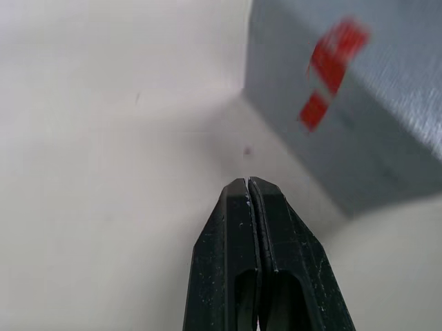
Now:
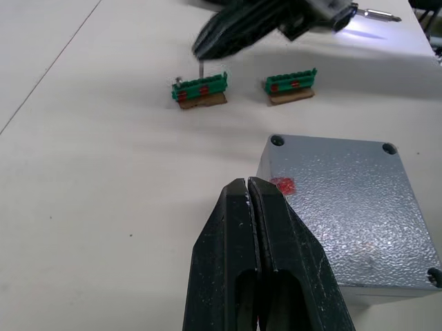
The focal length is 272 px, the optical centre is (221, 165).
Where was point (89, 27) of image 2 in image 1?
out of view
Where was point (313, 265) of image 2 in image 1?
on the gripper
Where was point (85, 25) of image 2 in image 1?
out of view
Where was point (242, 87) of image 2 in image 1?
out of view
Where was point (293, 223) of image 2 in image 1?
on the gripper
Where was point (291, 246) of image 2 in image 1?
on the gripper
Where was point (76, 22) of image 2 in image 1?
out of view
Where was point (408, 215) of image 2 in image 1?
out of view
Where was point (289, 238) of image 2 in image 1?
on the gripper
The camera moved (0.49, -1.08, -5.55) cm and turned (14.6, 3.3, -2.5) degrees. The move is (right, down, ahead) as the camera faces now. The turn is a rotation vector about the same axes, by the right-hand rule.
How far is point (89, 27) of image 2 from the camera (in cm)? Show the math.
In image 1: out of view, so can't triangulate
Depth by eye: about 26.9 cm
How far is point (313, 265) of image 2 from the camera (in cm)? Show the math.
In image 1: it moves with the camera, so can't triangulate
Depth by eye: about 6.1 cm
